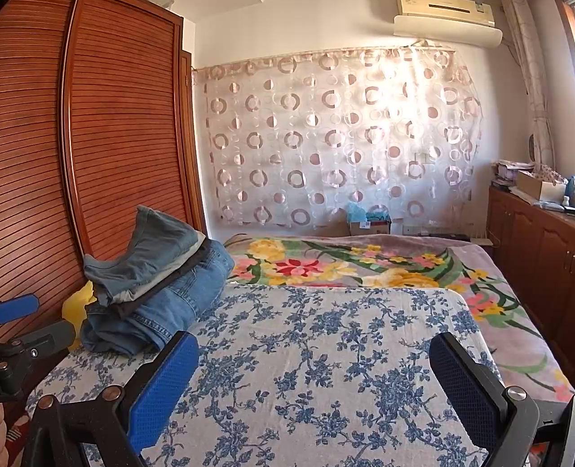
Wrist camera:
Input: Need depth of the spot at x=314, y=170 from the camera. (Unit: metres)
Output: Depth: 2.190m.
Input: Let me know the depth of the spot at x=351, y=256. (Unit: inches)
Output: About 51.2in from the camera.
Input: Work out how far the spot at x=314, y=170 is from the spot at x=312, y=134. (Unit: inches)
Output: Looks like 11.6in.
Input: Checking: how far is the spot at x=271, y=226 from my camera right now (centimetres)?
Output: Close to 242.3cm.
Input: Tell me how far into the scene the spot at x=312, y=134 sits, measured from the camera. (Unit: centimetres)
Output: Roughly 211.1cm.
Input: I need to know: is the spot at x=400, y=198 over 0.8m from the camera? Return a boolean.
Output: True
